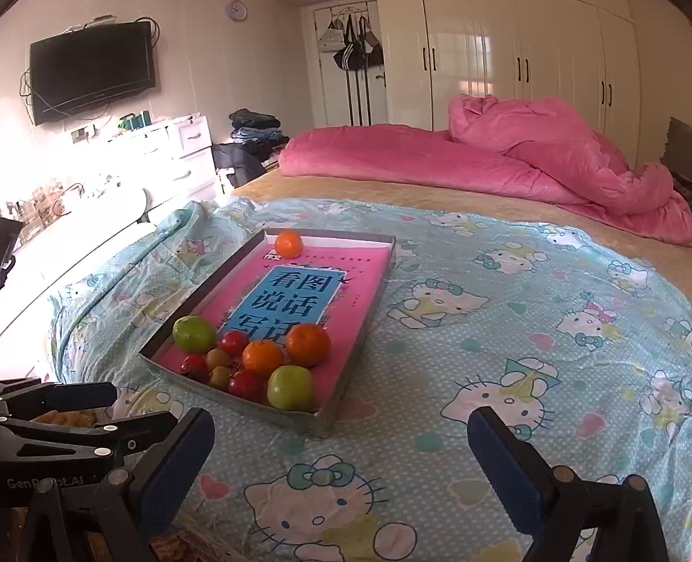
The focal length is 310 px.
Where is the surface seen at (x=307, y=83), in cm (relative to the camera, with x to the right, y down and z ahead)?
(-41.7, -227.2, 295.5)

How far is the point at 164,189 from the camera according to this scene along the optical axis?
1272 millimetres

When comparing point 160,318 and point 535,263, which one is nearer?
point 160,318

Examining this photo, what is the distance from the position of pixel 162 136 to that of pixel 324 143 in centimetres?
92.3

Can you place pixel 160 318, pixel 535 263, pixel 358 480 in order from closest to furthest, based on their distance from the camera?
pixel 358 480, pixel 160 318, pixel 535 263

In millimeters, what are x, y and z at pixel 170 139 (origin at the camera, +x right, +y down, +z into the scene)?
(-868, -746, 1248)

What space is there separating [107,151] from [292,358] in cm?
146.3

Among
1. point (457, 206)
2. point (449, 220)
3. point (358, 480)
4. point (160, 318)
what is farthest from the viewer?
point (457, 206)

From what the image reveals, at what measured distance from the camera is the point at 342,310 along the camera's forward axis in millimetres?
354

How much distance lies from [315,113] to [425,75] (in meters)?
1.506

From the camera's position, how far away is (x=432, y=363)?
28.5 cm

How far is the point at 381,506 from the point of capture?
6.82 inches

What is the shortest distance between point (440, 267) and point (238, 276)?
29.7 centimetres

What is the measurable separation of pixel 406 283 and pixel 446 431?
0.699ft

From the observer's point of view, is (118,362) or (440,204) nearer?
(118,362)

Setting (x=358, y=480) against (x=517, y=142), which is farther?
(x=517, y=142)

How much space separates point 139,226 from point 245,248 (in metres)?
1.033

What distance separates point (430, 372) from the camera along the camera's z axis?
0.276 metres

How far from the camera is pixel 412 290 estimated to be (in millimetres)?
386

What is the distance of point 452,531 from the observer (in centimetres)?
14.6

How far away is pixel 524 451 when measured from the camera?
0.069 metres

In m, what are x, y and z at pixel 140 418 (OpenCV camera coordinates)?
(-0.105, 0.066, 0.118)

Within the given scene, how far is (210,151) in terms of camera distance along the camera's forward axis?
4.972 ft
